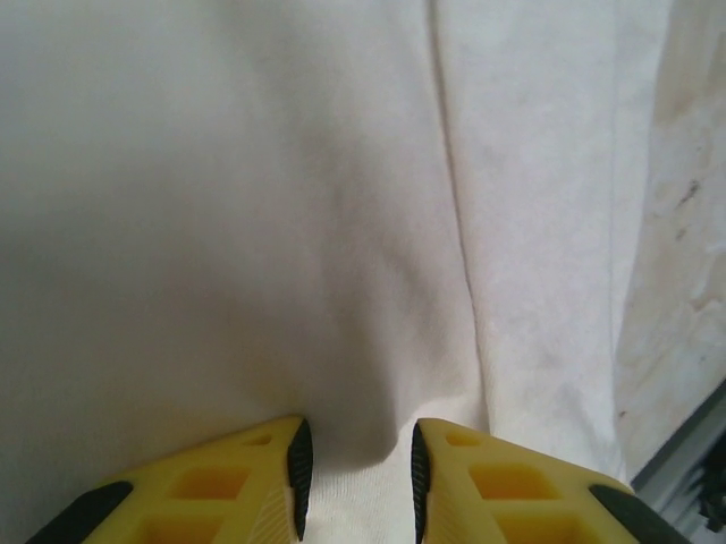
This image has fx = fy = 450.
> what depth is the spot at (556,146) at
116 millimetres
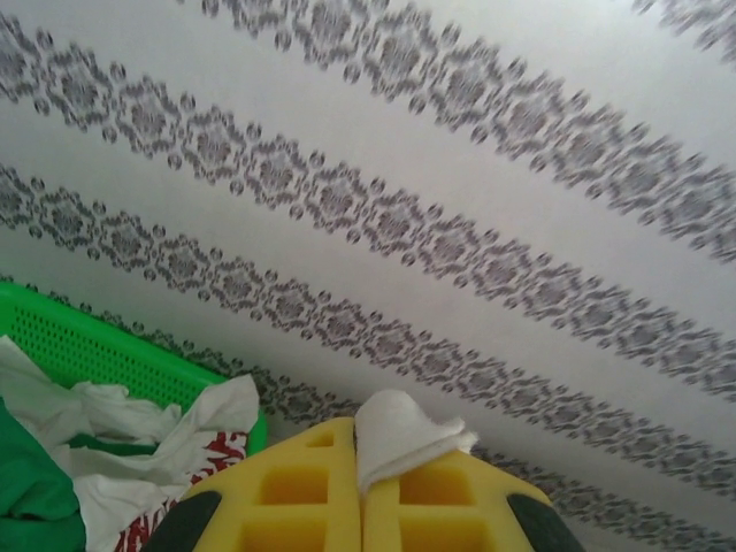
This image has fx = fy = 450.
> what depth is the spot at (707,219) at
412 millimetres
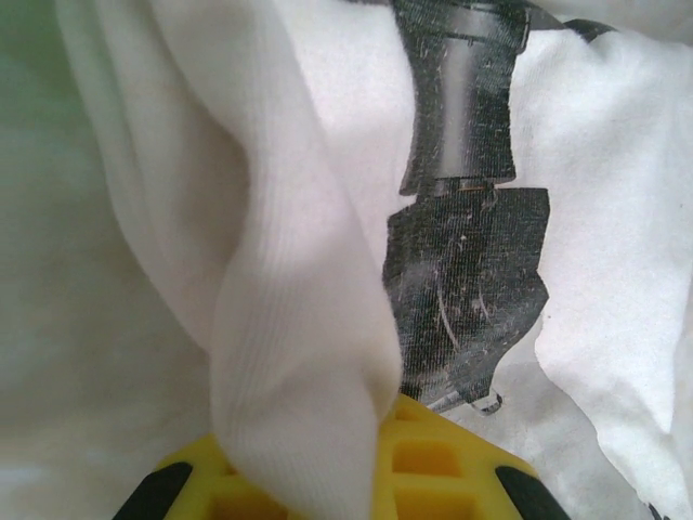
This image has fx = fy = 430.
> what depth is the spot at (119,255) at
113 millimetres
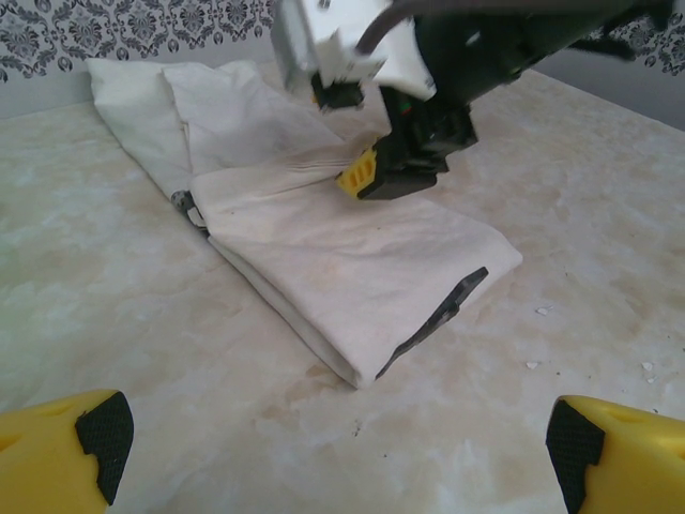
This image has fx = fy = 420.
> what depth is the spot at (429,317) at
267 millimetres
